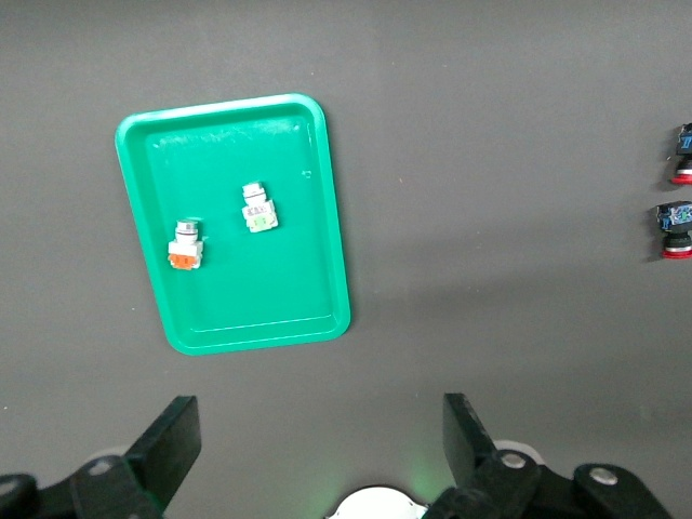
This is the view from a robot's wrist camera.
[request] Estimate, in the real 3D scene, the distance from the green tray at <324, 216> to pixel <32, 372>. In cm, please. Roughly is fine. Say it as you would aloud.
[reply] Fifty-one centimetres
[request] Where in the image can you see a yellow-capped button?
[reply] No yellow-capped button in view
